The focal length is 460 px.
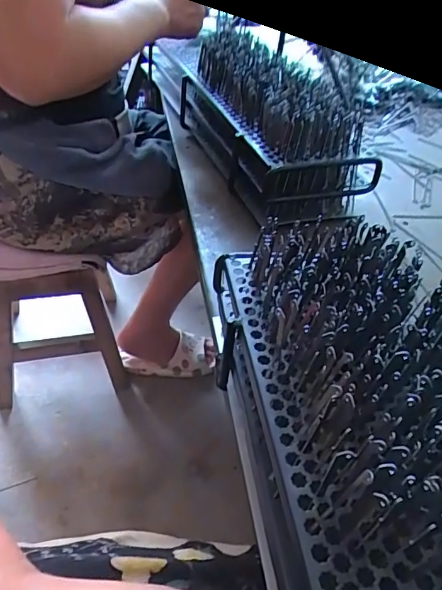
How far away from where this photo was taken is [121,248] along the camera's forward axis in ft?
2.636

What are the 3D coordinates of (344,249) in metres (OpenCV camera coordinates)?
(0.091, -0.033, 0.341)

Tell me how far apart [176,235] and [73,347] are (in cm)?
29.9

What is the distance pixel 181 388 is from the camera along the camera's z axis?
3.299ft

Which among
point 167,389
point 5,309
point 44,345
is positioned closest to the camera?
point 5,309

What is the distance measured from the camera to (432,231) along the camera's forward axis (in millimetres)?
592

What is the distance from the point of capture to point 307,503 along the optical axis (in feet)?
0.767

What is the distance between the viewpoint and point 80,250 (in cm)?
75.2

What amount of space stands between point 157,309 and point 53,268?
0.929 ft

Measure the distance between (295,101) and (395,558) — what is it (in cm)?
48.8

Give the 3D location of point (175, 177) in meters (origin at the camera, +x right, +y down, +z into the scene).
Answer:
(-0.079, -0.203, 0.801)

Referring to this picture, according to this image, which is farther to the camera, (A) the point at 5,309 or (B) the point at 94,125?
(A) the point at 5,309

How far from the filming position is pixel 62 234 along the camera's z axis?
2.386 ft

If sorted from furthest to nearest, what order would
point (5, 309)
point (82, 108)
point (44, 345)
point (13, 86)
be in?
point (44, 345)
point (5, 309)
point (82, 108)
point (13, 86)

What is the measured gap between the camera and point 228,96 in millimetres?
664

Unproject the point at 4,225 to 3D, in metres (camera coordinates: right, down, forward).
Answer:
(-0.323, -0.103, 0.692)

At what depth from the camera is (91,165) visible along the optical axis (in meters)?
0.686

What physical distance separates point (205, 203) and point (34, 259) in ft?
1.040

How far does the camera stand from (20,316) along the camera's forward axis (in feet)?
3.648

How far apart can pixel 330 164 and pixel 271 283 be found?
0.261 m

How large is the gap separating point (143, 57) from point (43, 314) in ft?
2.084

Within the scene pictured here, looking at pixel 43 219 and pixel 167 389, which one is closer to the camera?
pixel 43 219
